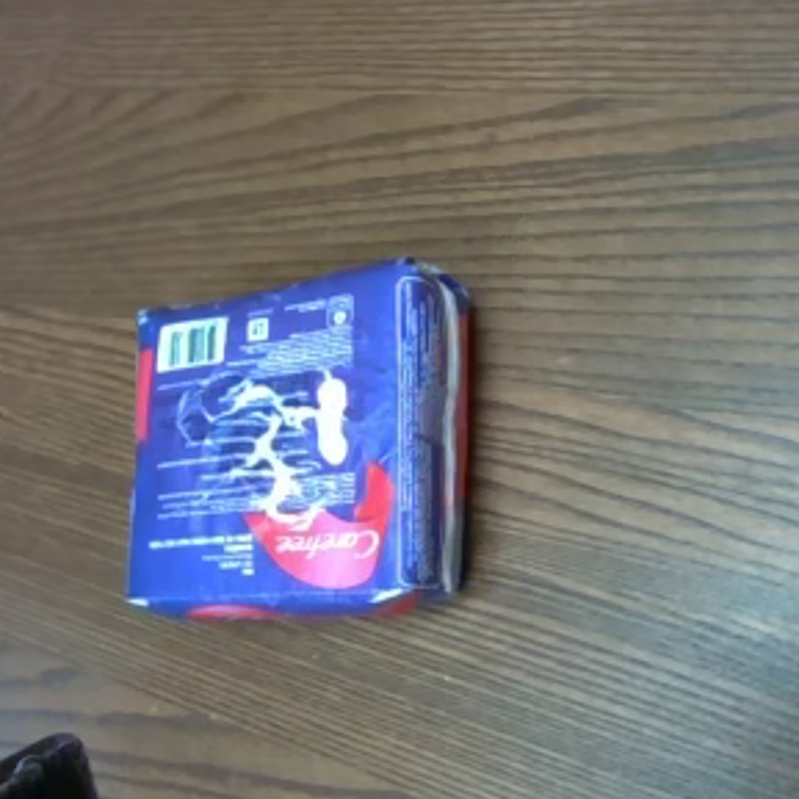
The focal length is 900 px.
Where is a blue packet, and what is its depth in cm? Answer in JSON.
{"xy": [297, 512], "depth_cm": 31.0}
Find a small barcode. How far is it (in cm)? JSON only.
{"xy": [192, 341], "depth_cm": 34.1}
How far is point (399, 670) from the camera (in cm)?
35.2
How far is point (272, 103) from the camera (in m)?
0.425
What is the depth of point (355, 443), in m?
0.305
